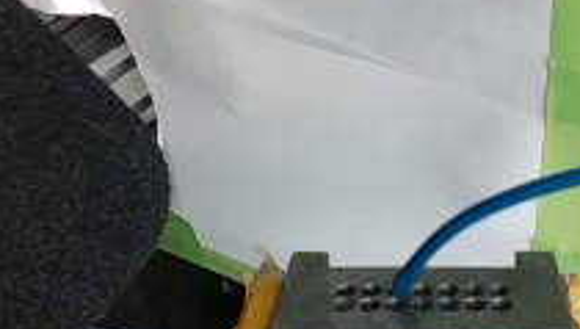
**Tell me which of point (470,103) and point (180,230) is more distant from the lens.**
Point (180,230).

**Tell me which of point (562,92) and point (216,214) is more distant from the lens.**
Point (216,214).

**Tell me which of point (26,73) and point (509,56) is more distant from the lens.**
Point (26,73).

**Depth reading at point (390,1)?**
30.1 centimetres.

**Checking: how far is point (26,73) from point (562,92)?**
31.1 centimetres.

